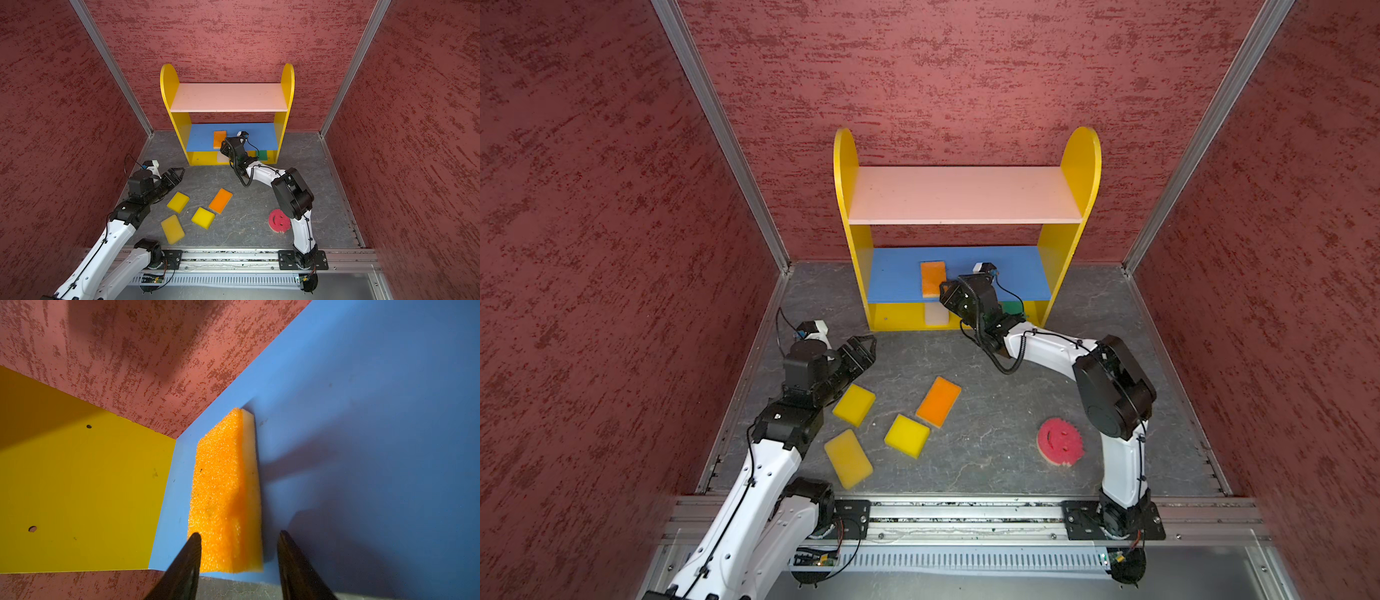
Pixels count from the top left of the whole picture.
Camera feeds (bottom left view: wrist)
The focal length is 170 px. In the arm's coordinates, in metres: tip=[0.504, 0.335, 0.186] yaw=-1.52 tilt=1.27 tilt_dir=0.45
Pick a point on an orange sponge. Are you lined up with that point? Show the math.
Orange sponge: at (223, 487)
Spot straight below the gripper: (242, 542)
Error right in the image ≈ -0.015 m
Error up in the image ≈ 0.036 m
Image right, in the arm's axes = (cos(yaw), sin(yaw)) = (cos(-1.52), sin(-1.52)) = (0.051, -0.999)
Image up, in the arm's axes = (-sin(yaw), cos(yaw)) = (0.999, 0.051)
Move = error right × image right + error up × image up = -0.015 × (0.051, -0.999) + 0.036 × (0.999, 0.051) = (0.035, 0.017) m
New position = tip + move = (0.504, 0.335) + (0.035, 0.017) = (0.539, 0.352) m
Length of the move = √(0.035² + 0.017²) = 0.039 m
Lined up (within 0.02 m)? 0.039 ≥ 0.02, so no
